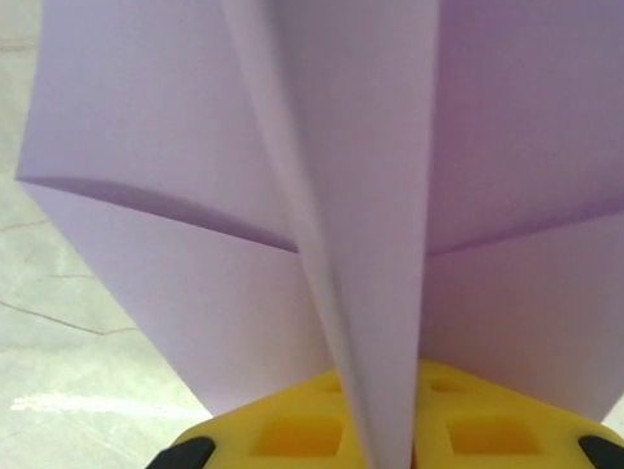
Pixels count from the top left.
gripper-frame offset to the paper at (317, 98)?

left by 0.5 in, then up by 2.1 in, then forward by 0.2 in

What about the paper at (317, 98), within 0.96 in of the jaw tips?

no

